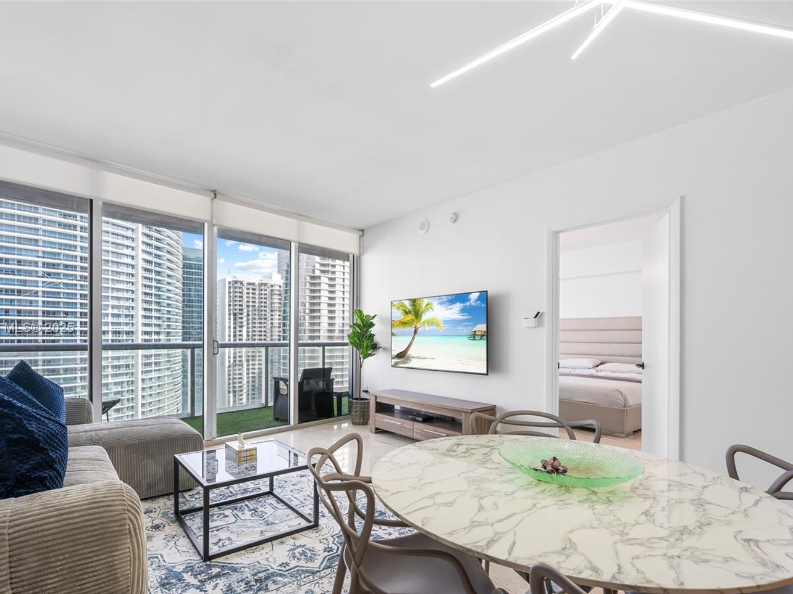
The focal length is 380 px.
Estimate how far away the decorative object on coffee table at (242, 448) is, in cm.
237.1
